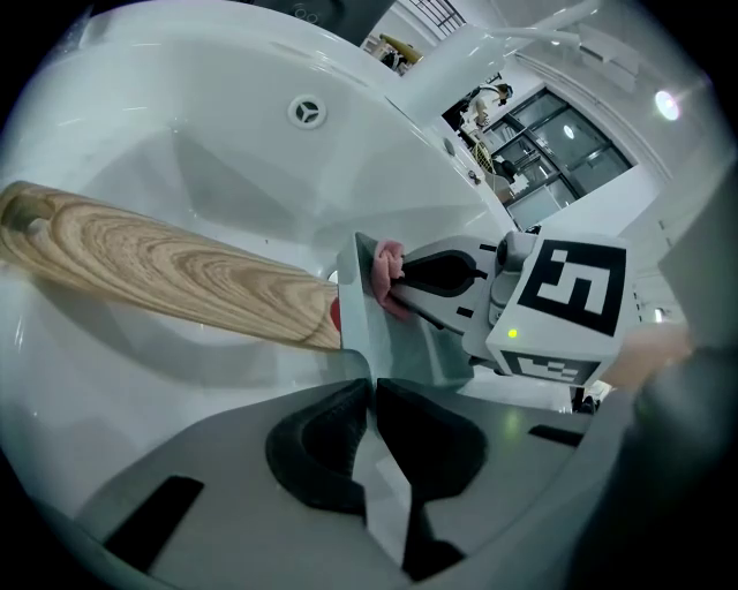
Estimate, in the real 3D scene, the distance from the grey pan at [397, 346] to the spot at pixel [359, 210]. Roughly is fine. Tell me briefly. About 16 centimeters apart.
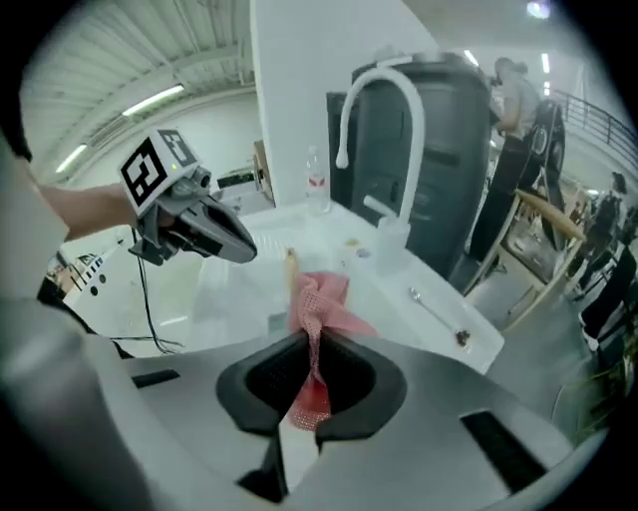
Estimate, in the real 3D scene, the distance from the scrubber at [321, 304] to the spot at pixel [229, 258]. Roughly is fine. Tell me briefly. About 14 centimeters apart.
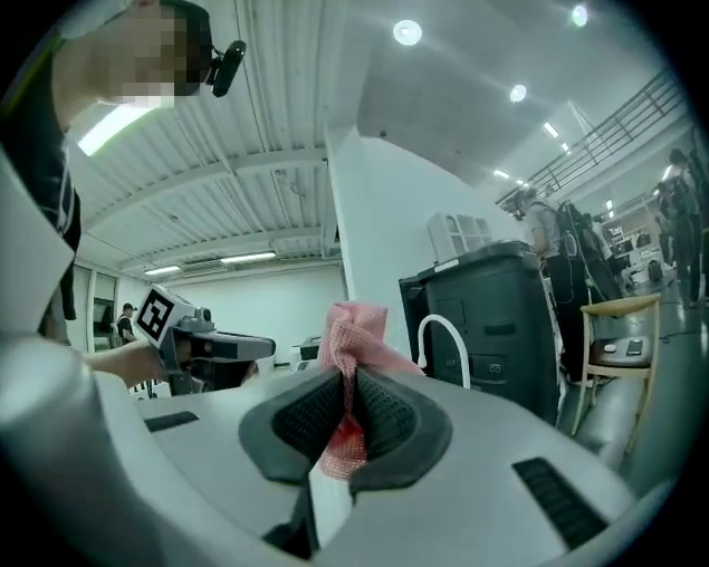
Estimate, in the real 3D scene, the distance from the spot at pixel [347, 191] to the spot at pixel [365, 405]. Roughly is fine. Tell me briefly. About 105 centimeters apart.
